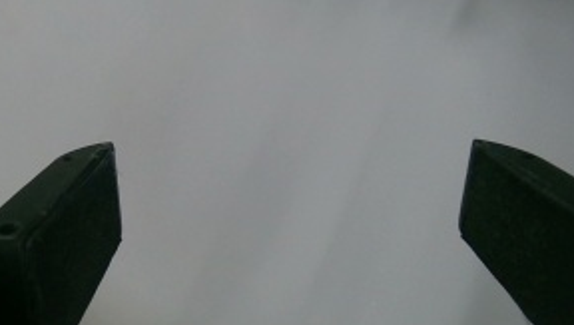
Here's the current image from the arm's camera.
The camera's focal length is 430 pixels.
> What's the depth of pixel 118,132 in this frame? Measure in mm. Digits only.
276
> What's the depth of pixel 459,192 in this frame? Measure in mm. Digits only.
233
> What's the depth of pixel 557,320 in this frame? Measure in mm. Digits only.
78
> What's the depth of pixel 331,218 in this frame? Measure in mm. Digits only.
239
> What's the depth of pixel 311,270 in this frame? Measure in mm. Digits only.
233
